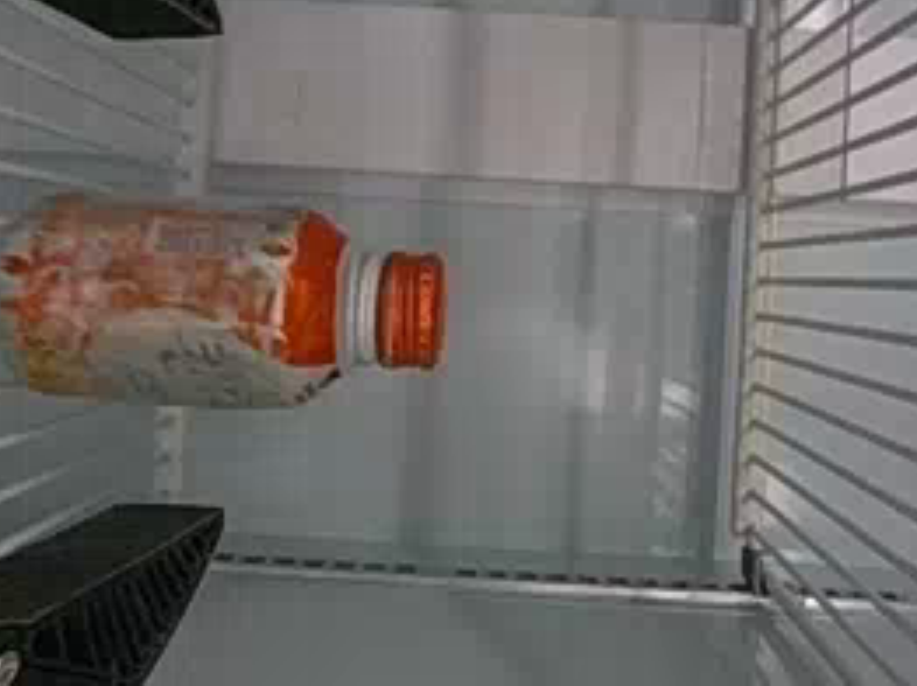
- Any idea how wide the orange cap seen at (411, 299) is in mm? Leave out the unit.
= 19
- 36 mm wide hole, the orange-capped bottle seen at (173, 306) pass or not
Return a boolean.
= False
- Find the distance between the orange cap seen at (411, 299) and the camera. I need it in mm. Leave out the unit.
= 233
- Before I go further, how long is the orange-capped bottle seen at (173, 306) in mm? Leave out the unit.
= 128
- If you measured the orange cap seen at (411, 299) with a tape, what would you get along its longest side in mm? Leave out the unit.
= 34
